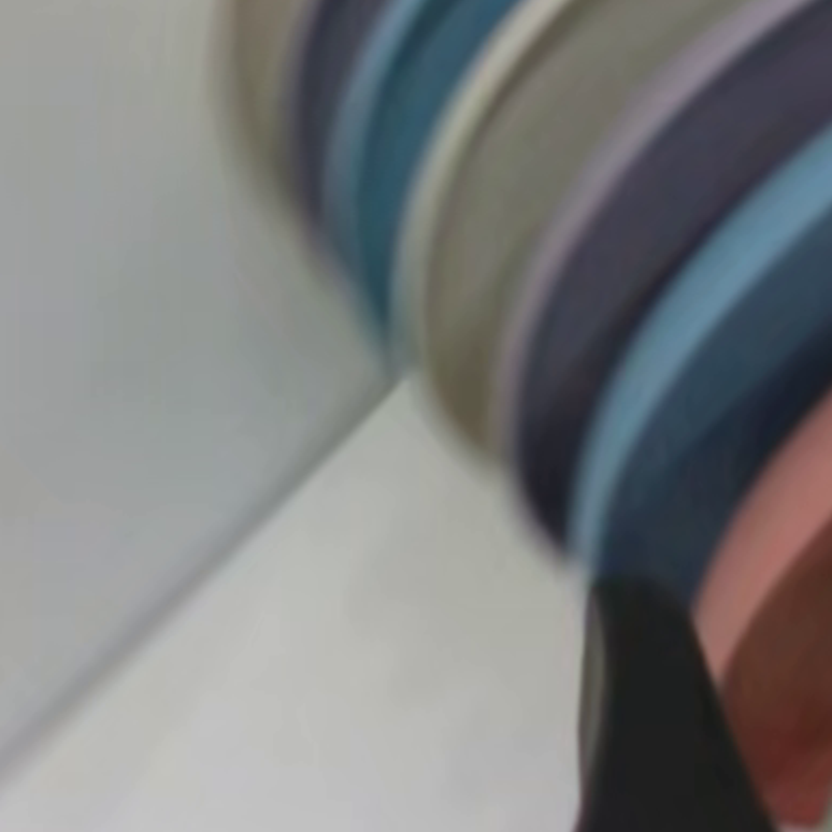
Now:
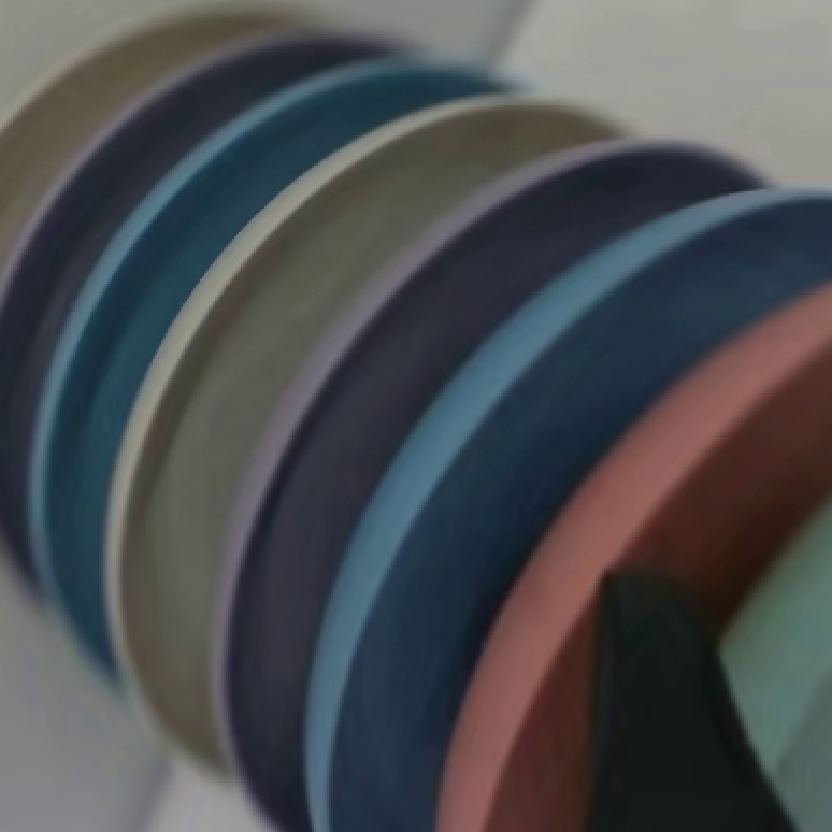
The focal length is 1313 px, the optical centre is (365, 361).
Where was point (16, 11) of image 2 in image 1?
out of view
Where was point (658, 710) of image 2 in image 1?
on the gripper
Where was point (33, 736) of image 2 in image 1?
[260, 343]
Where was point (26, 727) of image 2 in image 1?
[258, 332]
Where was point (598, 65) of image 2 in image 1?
out of view
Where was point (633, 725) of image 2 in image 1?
on the gripper
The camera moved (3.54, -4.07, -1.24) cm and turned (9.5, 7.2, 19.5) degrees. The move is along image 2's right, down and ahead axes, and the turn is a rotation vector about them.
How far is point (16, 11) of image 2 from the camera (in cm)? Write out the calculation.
In image 1: out of view, so can't triangulate
Estimated depth ≈ 40.4 cm
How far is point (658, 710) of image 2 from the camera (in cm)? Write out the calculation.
In image 1: it moves with the camera, so can't triangulate
Estimated depth ≈ 9.9 cm
